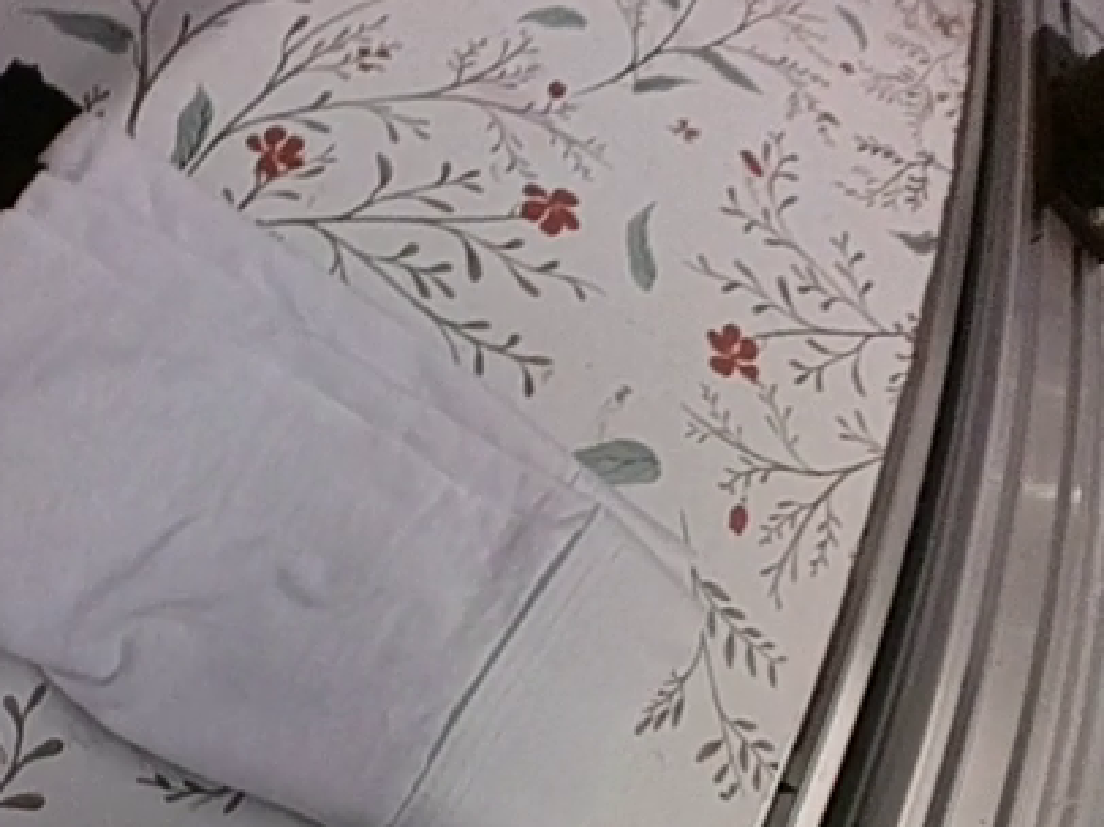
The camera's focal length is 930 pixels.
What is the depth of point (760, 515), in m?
0.228
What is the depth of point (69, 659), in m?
0.151
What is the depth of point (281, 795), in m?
0.158
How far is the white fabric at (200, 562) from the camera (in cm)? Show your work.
Actual size ~ 9.1 cm
Edges: (90, 710), (384, 319)
Size in pixels = sqrt((384 - 90)**2 + (710 - 319)**2) = 489 px
Depth = focal length * actual size / size in pixels = 930 * 9.1 / 489 = 17.3 cm
